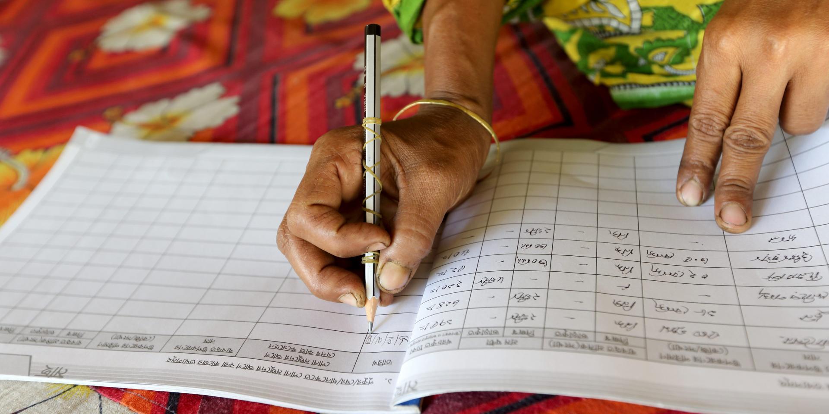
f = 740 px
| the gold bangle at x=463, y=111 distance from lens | 17 in |
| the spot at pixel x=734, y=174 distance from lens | 15 in |
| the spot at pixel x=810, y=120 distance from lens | 15 in |
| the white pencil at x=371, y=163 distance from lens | 15 in |
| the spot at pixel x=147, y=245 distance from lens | 18 in |
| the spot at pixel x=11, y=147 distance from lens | 22 in |
